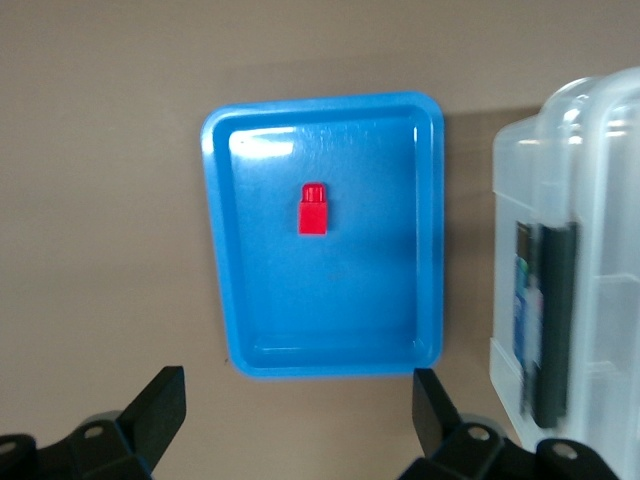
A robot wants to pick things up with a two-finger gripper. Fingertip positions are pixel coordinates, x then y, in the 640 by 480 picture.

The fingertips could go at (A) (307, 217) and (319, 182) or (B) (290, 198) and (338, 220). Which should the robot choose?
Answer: B

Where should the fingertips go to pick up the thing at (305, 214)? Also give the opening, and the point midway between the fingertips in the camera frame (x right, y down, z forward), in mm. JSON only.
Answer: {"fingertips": [[291, 206], [335, 207]], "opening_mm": 52, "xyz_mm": [-12, -45, 463]}

